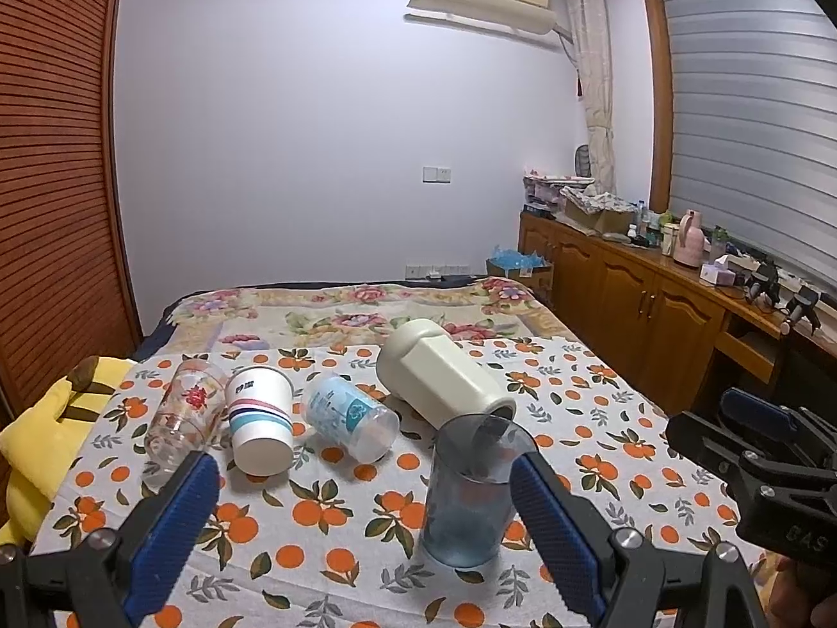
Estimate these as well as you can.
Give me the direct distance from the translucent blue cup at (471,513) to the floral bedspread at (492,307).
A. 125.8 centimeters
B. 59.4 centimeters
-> A
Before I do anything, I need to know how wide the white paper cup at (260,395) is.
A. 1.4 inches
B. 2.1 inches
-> B
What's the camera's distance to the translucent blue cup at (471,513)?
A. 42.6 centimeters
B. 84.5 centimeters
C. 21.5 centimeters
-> C
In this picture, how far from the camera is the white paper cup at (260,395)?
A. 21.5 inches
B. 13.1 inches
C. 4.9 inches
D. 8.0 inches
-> B
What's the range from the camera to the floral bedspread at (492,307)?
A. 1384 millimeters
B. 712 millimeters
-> A
